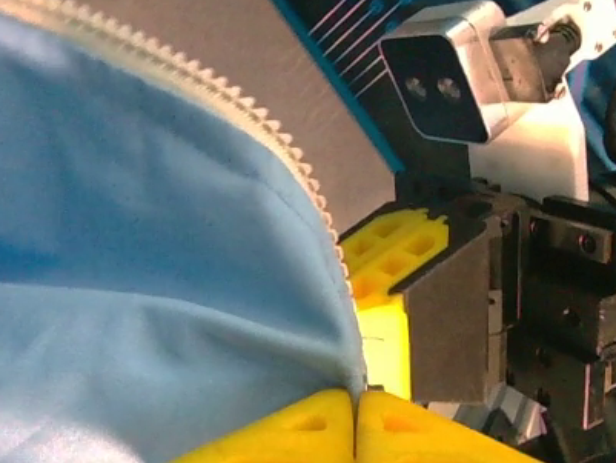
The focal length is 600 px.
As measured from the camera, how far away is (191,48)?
552mm

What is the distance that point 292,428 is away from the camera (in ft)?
0.261

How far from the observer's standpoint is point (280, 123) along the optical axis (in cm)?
59.5

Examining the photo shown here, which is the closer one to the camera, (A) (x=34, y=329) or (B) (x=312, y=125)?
(A) (x=34, y=329)

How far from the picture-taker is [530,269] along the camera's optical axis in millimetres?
195

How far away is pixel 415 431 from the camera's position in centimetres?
7.8

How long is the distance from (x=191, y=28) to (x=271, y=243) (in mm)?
512

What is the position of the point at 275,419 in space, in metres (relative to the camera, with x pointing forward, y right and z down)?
(0.082, -0.004, 0.025)

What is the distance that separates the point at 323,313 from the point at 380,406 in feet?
0.083

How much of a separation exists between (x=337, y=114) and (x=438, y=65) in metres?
0.535

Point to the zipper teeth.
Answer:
(225,89)

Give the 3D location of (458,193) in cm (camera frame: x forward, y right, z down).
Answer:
(21.2, 5.4, -1.4)

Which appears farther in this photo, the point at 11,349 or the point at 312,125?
the point at 312,125

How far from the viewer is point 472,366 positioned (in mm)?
188

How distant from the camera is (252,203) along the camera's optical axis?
0.111 metres

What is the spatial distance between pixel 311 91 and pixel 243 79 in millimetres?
125

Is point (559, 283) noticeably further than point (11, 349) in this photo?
Yes

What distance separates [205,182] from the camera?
0.114 metres
